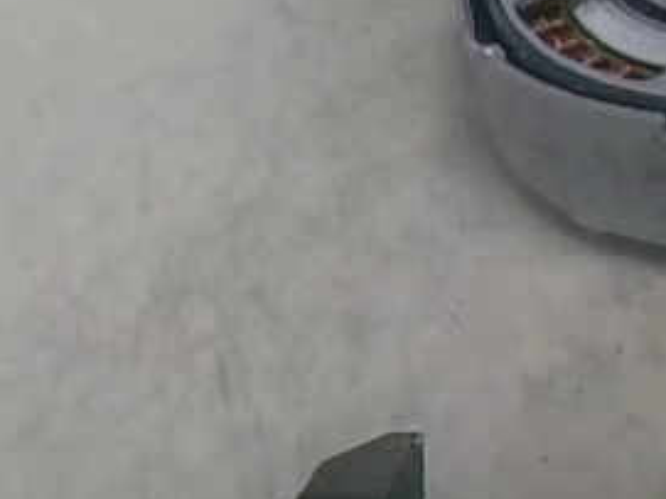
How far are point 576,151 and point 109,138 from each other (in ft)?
0.324

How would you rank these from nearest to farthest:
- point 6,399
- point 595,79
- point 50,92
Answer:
point 595,79 < point 6,399 < point 50,92

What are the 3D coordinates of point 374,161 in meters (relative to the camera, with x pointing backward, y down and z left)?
(-0.163, -0.014, -0.007)

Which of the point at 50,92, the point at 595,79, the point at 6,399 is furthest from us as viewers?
the point at 50,92

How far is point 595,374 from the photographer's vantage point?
121 mm

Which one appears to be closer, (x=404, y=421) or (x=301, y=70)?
(x=404, y=421)

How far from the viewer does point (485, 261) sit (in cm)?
14.0

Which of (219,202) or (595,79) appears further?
(219,202)

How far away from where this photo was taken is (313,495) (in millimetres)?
85

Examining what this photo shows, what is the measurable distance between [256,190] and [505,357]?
0.189ft

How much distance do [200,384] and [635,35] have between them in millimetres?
77

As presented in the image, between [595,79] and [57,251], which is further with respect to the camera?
[57,251]

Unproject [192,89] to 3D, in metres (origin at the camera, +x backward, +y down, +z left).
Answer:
(-0.192, -0.029, 0.025)

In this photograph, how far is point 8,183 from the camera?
192 mm

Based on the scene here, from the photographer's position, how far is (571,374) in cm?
12.2

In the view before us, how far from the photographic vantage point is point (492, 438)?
0.120 meters

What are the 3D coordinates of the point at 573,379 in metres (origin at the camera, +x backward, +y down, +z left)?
(-0.122, 0.017, -0.031)

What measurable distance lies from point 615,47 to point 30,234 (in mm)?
106

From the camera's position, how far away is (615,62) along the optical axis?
12.4 cm

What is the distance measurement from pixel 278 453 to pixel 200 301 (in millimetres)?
33

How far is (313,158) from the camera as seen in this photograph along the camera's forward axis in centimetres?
16.8

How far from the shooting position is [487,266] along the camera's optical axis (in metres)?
0.140

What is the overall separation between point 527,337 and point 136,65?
0.360ft
